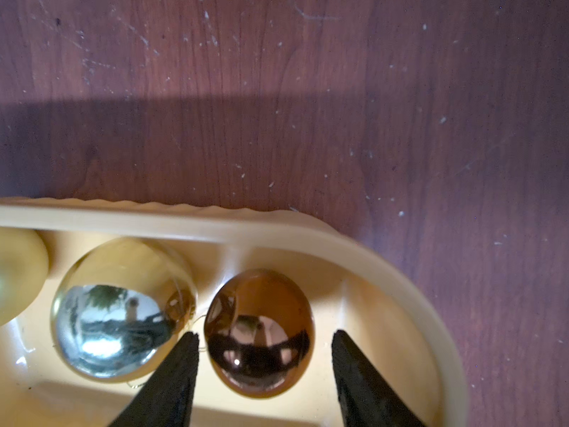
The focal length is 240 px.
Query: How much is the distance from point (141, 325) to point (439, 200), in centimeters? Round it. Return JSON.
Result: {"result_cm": 14}
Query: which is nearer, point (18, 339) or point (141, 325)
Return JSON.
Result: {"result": "point (141, 325)"}
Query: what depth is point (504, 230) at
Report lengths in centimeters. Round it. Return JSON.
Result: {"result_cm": 12}
